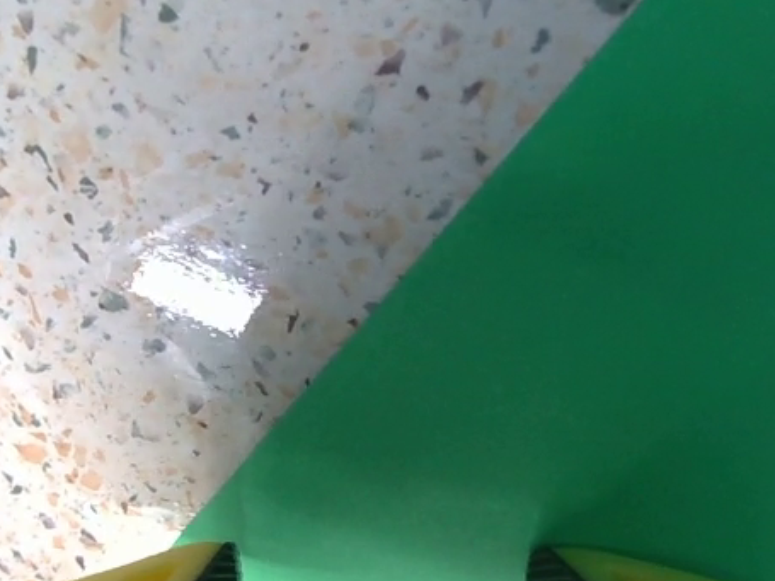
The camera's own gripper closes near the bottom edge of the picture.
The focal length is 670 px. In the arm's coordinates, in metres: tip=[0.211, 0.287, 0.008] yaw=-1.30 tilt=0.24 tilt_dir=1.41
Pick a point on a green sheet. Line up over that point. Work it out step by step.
Green sheet: pixel (653, 353)
Spot straight below the gripper: (395, 560)
Offset right in the image ≈ 0.031 m
Offset up in the image ≈ 0.035 m
Image right, in the arm's axes = (cos(yaw), sin(yaw)) = (cos(-1.30), sin(-1.30)) = (0.267, -0.964)
Image up, in the arm's axes = (-sin(yaw), cos(yaw)) = (0.964, 0.267)
Move = offset right × image right + offset up × image up = 0.031 × (0.267, -0.964) + 0.035 × (0.964, 0.267) = (0.042, -0.021) m
Goal = tip + move = (0.211, 0.287) + (0.042, -0.021) = (0.253, 0.266) m
Distance to move = √(0.042² + (-0.021)²) = 0.047 m
Lined up already (within 0.02 m)? 0.047 ≥ 0.02, so no
